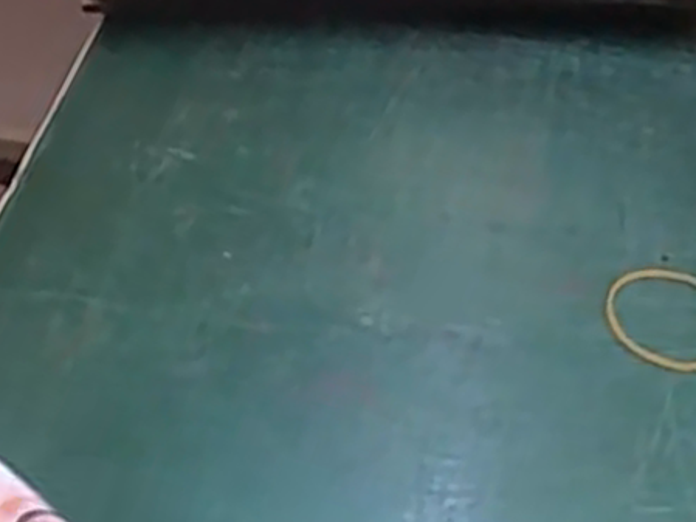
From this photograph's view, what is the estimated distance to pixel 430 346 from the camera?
1.204 ft

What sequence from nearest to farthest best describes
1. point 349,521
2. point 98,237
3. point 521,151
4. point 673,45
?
point 349,521, point 98,237, point 521,151, point 673,45

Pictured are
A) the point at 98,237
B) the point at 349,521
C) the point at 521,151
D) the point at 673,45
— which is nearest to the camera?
the point at 349,521

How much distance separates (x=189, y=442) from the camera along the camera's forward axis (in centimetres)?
32.9

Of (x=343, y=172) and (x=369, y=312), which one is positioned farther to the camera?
(x=343, y=172)

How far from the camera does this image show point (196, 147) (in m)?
0.429

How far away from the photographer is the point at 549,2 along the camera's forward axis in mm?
490

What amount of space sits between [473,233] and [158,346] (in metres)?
0.121

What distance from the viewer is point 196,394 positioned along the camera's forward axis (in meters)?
0.341

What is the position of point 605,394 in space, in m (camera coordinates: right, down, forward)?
(0.082, 0.043, 0.349)

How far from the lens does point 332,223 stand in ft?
1.335

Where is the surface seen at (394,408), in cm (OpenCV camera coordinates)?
(1.5, 4.6, 34.7)

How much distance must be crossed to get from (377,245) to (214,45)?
0.424 ft

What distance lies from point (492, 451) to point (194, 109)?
19.3cm

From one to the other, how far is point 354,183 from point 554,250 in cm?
8.0

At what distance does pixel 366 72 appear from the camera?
465 millimetres

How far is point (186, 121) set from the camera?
0.442m

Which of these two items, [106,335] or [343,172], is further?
[343,172]

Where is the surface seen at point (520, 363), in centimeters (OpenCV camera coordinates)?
(5.7, 3.4, 36.3)

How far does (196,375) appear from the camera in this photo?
0.345m

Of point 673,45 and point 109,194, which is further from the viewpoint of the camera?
point 673,45

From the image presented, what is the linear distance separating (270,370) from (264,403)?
0.013m

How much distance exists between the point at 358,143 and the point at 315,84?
0.139 ft
